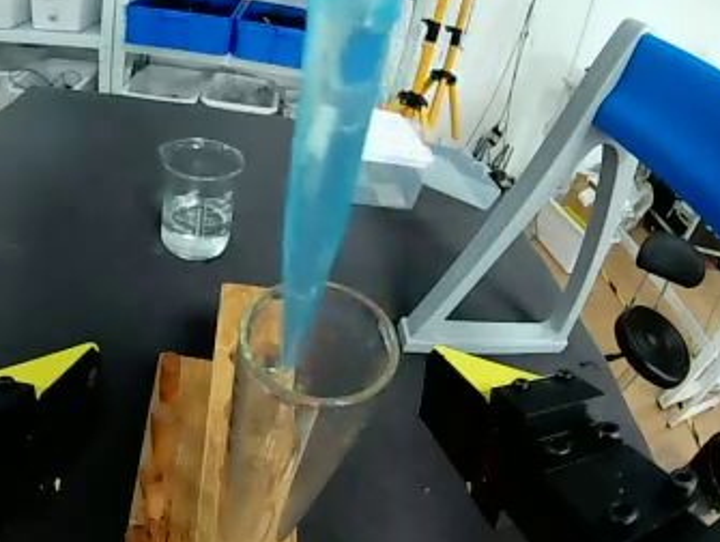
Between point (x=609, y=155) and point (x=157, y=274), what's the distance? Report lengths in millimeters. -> 345 millimeters
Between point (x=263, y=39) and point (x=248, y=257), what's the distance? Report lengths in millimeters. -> 1373 millimeters
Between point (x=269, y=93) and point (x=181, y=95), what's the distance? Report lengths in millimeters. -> 419 millimeters
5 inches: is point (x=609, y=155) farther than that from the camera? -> yes
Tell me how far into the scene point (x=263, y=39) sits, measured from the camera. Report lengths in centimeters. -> 145.5 centimeters
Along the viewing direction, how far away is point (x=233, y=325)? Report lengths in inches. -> 8.2 inches
